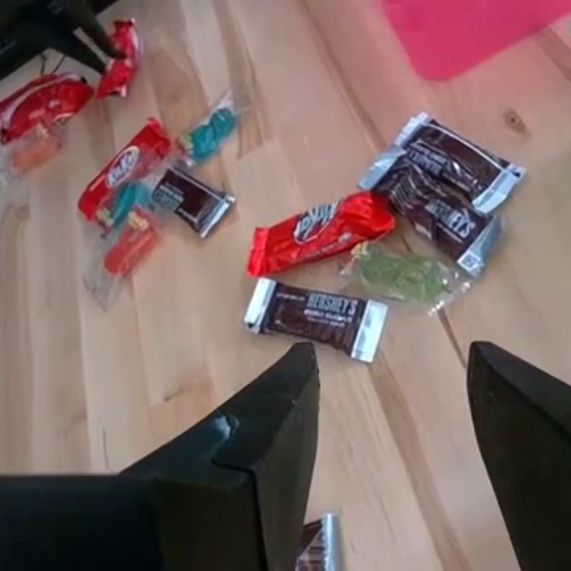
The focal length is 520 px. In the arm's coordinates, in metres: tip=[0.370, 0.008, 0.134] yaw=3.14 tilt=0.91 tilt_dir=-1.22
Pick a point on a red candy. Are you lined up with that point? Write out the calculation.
Red candy: at (321, 230)
Where the gripper would land, going straight down: (511, 458)
Error right in the image: about -0.081 m
Error up in the image: about 0.119 m
Image right, in the arm's axes = (cos(yaw), sin(yaw)) = (cos(3.14), sin(3.14)) = (-1.000, 0.002)
Image up, in the arm's axes = (-sin(yaw), cos(yaw)) = (-0.002, -1.000)
Move = error right * image right + error up * image up = -0.081 * (-1.000, 0.002) + 0.119 * (-0.002, -1.000) = (0.081, -0.119) m
Goal = tip + move = (0.370, 0.008) + (0.081, -0.119) = (0.451, -0.111) m
Length of the move = sqrt(0.081^2 + (-0.119)^2) = 0.144 m
Lined up (within 0.02 m)? 0.144 >= 0.02, so no
